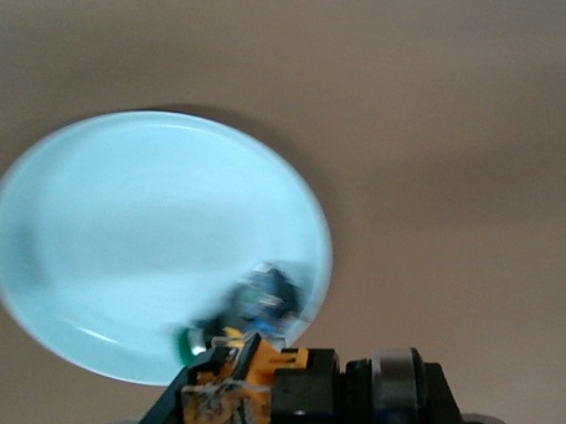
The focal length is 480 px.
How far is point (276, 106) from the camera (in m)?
0.268
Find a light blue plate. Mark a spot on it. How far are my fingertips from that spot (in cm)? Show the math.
Where the fingertips would meet: pixel (312, 384), depth ≈ 16.4 cm
Light blue plate: pixel (130, 218), depth ≈ 28.1 cm
Ahead = object depth - fingertip depth = 28.1 - 16.4 = 11.7 cm
Right of the fingertips ≈ -11.4 cm
Down from the fingertips ≈ -5.3 cm
Distance = sqrt(ahead^2 + right^2 + down^2) = sqrt(11.7^2 + (-11.4)^2 + (-5.3)^2) = 17.2 cm
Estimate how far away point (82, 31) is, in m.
0.236
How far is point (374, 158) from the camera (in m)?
0.291
